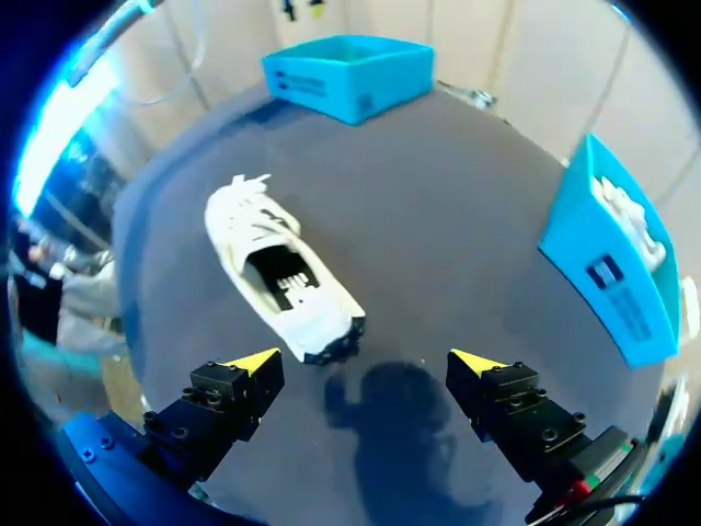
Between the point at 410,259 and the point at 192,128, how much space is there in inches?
32.28

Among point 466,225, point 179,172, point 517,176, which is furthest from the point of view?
point 179,172

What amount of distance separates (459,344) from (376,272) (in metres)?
0.13

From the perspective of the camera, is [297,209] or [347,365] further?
[297,209]

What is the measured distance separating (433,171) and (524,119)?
2095 mm

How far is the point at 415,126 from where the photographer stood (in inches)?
15.85

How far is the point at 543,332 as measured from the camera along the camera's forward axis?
0.788 ft

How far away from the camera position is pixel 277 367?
0.11 meters

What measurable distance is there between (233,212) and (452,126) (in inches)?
17.94

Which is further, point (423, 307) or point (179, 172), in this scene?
point (179, 172)

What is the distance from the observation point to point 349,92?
1.096 ft

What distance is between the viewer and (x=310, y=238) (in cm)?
30.5

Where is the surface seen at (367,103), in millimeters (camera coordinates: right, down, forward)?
(3, -335, 378)

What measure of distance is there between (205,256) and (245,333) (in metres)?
0.15

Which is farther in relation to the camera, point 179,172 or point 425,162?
point 179,172

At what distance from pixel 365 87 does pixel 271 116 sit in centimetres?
26.3

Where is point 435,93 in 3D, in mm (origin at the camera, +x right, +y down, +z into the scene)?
(190, -482, 476)

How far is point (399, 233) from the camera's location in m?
0.30

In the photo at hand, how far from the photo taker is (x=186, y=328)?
10.15 inches

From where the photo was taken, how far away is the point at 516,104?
137.9 centimetres

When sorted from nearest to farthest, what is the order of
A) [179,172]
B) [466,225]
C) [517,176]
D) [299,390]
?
[299,390], [466,225], [517,176], [179,172]

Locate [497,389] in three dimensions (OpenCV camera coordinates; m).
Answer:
(0.048, 0.043, 0.065)

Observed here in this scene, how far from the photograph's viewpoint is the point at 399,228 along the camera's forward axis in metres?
0.31
